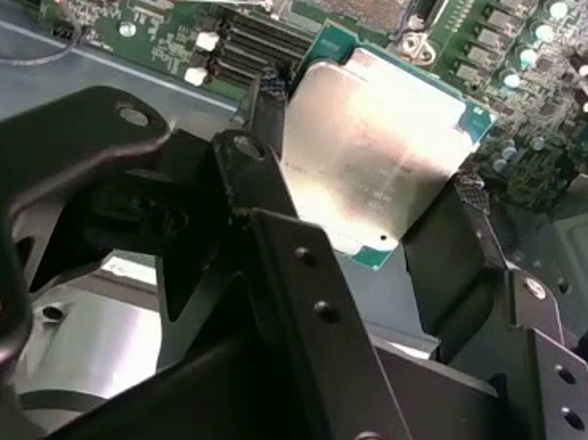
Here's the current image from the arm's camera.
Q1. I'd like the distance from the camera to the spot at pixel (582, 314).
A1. 278 mm

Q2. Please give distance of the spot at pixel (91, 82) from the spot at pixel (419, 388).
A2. 267 mm

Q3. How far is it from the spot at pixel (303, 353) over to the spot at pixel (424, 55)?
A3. 275 mm

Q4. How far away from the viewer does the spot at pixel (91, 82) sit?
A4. 309 mm

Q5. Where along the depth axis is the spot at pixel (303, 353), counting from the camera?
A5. 72 mm

